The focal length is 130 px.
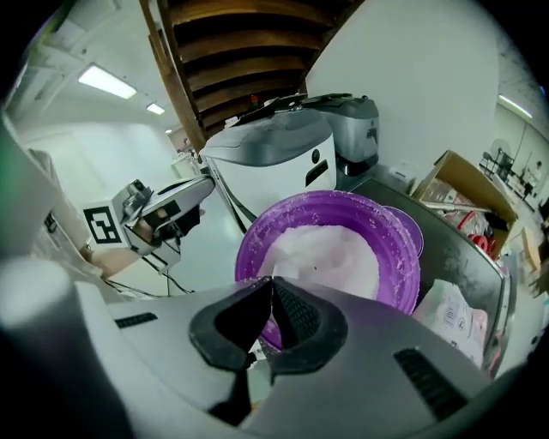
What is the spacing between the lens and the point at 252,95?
100.3 cm

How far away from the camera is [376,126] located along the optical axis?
0.667 meters

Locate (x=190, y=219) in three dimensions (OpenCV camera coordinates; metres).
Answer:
(-0.149, 0.009, 0.207)

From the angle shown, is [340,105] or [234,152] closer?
[234,152]

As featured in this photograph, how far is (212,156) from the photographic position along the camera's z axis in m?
0.462

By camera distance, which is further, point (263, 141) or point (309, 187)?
point (309, 187)

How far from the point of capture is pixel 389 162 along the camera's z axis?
0.874 meters

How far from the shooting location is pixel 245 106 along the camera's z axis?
125.6 centimetres

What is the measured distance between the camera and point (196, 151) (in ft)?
3.774

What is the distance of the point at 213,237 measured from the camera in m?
1.696

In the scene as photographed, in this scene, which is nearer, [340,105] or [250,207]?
[250,207]

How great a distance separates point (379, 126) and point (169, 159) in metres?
4.950

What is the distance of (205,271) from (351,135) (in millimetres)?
1896

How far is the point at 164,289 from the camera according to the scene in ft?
3.533

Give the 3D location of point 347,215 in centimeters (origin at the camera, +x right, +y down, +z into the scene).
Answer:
(9.2, 0.1, 14.8)

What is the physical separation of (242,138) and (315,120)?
0.263 m

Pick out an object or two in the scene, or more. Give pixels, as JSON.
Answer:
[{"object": "white packet", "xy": [455, 313]}, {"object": "purple bowl", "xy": [402, 244]}]

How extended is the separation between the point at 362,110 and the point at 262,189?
822 millimetres
